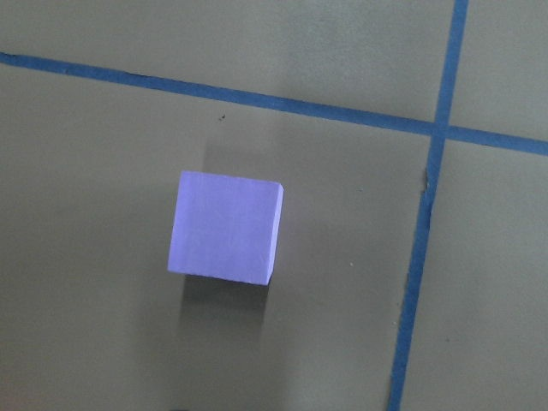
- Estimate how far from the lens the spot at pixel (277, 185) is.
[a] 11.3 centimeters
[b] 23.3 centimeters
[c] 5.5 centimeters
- [b] 23.3 centimeters
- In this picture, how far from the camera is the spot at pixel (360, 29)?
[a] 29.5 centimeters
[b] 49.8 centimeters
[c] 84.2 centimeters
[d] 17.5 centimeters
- [a] 29.5 centimeters
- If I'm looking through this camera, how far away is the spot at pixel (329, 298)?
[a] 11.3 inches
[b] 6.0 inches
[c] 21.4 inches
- [a] 11.3 inches
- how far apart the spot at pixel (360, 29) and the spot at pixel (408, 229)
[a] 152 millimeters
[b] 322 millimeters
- [a] 152 millimeters
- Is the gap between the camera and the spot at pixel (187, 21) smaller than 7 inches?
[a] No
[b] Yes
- [a] No
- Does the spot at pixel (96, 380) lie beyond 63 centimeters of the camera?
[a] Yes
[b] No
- [b] No
